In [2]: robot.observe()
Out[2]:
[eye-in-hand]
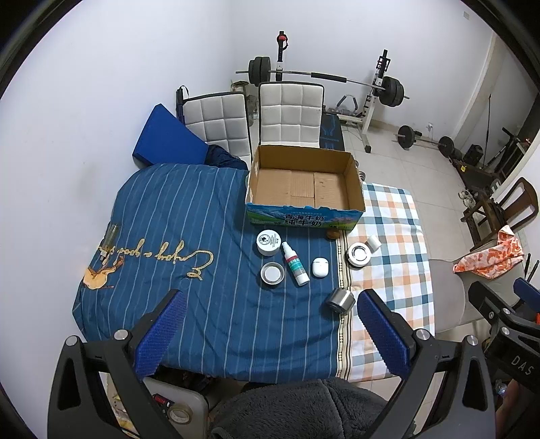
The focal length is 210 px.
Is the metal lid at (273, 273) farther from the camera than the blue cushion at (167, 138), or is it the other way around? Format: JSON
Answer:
{"estimate": "blue cushion"}
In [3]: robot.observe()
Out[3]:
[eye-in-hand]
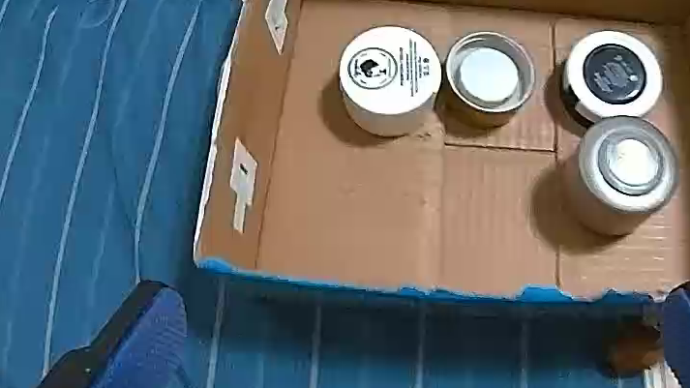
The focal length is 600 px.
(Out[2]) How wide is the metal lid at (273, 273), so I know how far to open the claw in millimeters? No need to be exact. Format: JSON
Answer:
{"estimate_mm": 65}
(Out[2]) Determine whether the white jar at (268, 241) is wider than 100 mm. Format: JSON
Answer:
{"estimate": false}
